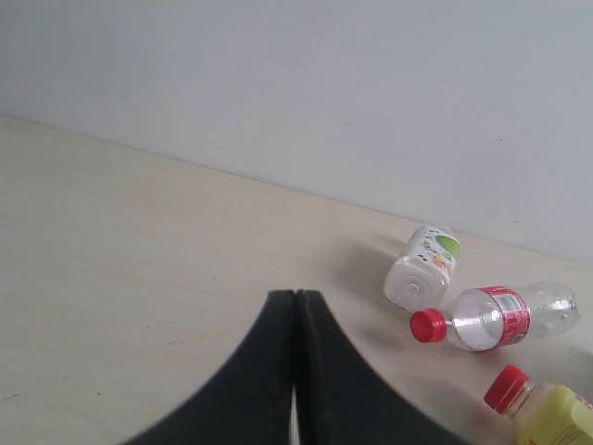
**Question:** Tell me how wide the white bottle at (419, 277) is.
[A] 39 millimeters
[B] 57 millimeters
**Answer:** B

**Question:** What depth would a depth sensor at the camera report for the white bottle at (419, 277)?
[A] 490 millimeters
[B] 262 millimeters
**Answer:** A

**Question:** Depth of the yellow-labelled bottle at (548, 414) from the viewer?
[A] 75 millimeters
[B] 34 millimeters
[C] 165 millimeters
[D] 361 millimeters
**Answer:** D

